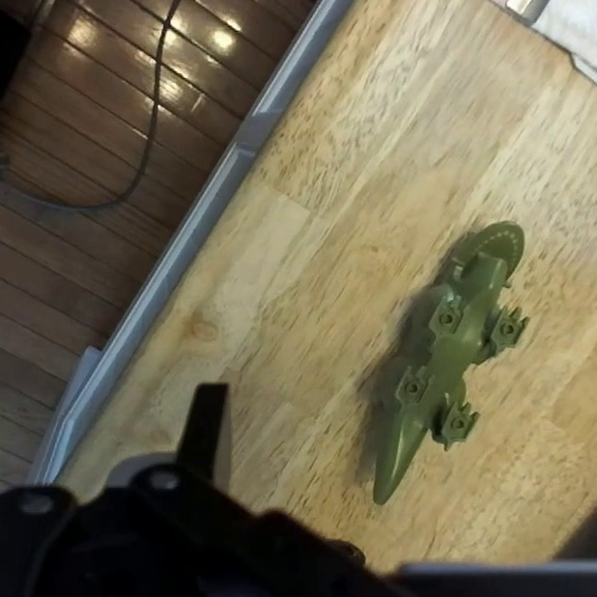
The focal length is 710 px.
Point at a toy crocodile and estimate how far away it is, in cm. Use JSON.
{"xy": [444, 365], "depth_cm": 36.7}
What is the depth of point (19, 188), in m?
1.226
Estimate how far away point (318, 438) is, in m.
0.426
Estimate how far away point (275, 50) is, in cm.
124.1
